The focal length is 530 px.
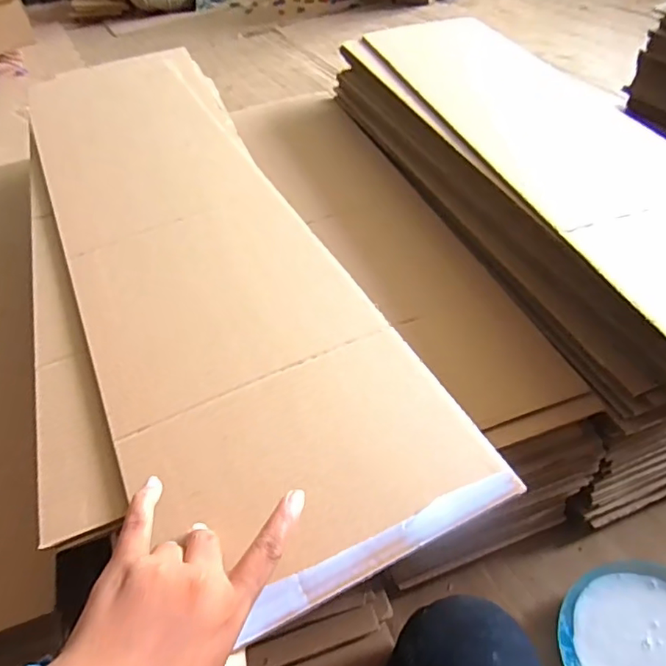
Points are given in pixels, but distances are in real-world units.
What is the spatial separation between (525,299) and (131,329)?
505 mm

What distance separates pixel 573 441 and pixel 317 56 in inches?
95.95

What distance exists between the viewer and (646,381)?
581mm

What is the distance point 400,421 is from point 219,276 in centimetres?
26.9

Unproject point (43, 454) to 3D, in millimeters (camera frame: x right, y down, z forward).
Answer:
(-239, 102, 449)

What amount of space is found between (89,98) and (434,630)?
3.326 ft

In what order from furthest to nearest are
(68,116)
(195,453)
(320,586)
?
1. (68,116)
2. (195,453)
3. (320,586)

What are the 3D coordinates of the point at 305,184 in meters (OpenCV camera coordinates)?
(-0.047, -0.265, 1.001)

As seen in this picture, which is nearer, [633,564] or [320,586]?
[320,586]

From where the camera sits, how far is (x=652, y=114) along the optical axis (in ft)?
5.55

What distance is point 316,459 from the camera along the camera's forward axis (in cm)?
40.6

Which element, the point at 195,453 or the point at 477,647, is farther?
the point at 477,647

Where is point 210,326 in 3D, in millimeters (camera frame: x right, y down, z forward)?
(-115, -5, 520)

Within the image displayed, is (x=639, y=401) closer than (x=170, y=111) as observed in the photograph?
Yes

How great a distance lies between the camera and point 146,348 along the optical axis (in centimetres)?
51.2

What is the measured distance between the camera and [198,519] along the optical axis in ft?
1.24

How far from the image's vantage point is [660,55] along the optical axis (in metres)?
1.62

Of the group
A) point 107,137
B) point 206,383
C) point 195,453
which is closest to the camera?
point 195,453

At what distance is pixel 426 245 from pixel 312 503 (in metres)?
0.55

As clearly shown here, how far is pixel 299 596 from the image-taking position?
0.33 metres

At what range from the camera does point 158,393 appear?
469mm

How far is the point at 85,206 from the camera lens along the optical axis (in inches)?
28.58

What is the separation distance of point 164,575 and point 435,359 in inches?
18.21
